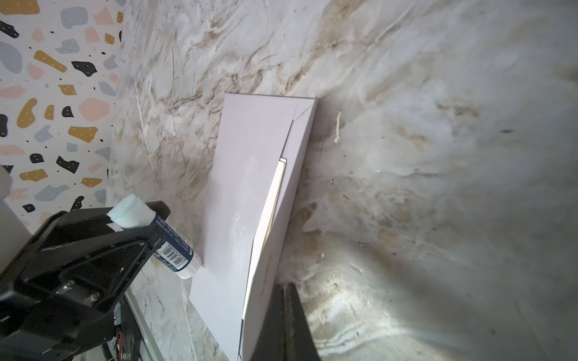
Operator: Tell me the distance between the camera and the point at (365, 310).
Robot: Close to 0.113 m.
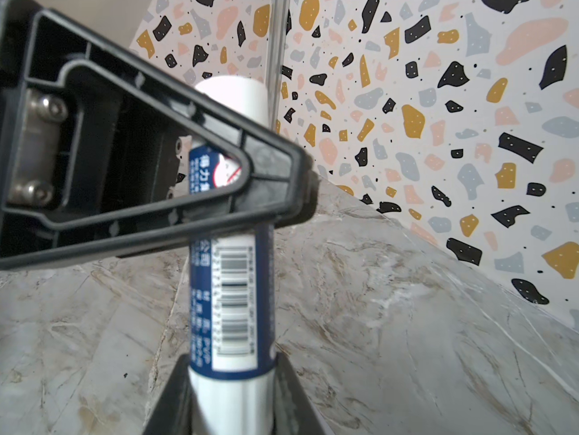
Operator: Tell me the distance between the camera and the point at (233, 343).
Robot: Close to 0.077 m.
